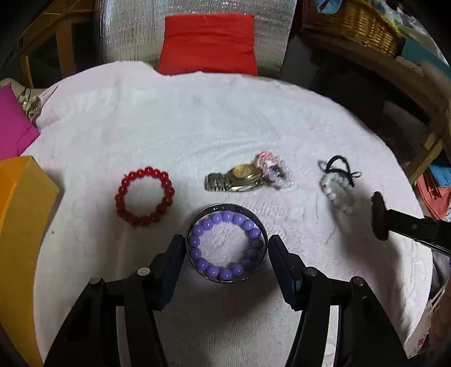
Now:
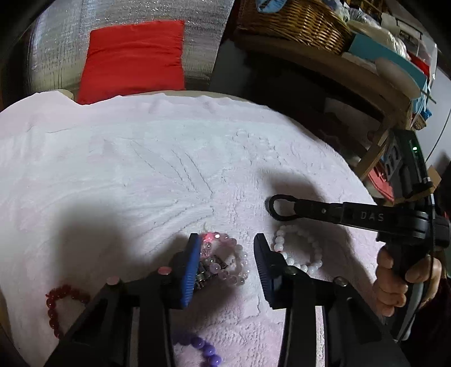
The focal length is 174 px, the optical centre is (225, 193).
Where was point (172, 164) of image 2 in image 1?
[250, 117]
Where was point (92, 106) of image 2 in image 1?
[175, 77]
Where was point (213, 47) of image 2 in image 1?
[282, 41]
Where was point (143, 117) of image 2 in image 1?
[225, 87]
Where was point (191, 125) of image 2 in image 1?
[265, 97]
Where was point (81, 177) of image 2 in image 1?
[175, 114]
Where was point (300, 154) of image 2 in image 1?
[353, 136]
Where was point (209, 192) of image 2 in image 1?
[276, 137]
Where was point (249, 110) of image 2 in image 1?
[313, 97]
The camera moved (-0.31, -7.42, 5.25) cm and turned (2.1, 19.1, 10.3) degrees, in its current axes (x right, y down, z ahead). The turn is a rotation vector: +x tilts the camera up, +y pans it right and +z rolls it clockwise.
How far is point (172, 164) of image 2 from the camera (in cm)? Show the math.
Same point in image 1: (250, 117)
Lens distortion: too large to triangulate
Depth by eye ~ 20.3 cm
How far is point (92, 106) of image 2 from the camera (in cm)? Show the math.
Same point in image 1: (175, 77)
Lens distortion: too large to triangulate
Depth by eye ~ 28.6 cm
